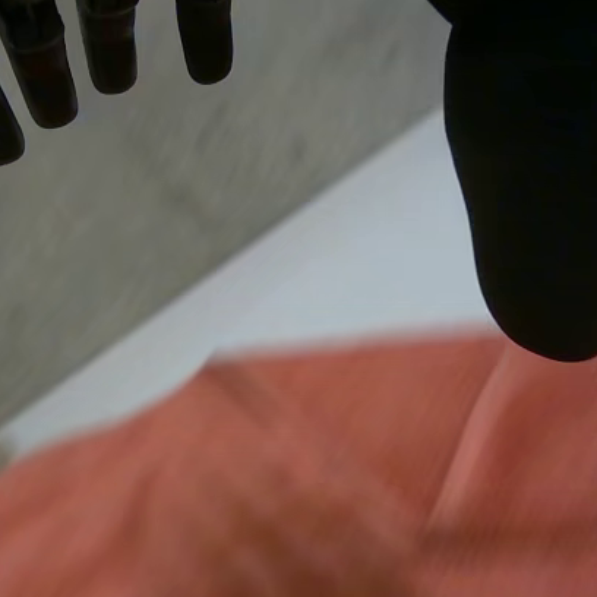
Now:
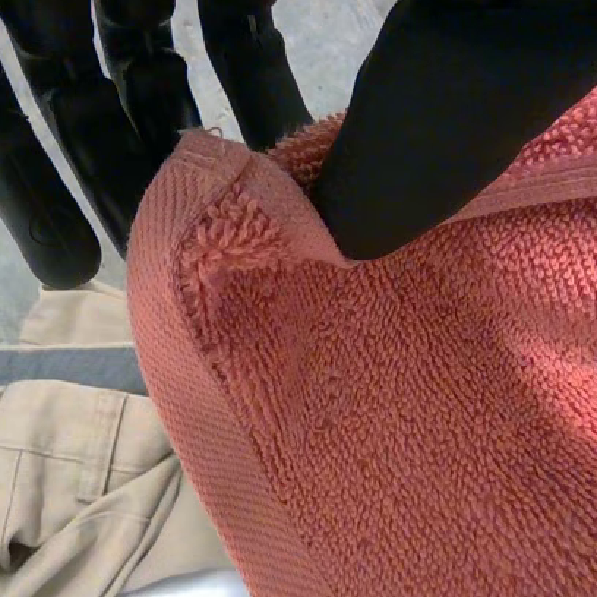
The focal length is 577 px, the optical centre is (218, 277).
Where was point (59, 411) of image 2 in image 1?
out of view
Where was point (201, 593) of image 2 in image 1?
out of view
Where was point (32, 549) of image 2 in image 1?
out of view
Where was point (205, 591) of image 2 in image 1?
out of view
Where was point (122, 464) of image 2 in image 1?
out of view
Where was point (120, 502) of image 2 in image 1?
out of view
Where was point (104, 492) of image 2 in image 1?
out of view
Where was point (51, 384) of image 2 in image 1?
out of view
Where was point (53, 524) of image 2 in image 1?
out of view
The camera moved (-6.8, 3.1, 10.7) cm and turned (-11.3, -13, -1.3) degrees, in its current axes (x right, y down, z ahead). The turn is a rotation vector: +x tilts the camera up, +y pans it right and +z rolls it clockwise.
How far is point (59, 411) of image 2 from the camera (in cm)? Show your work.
In image 1: out of view, so can't triangulate
Depth by eye ~ 28.9 cm
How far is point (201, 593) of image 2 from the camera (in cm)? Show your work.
In image 1: out of view, so can't triangulate
Depth by eye ~ 24.5 cm
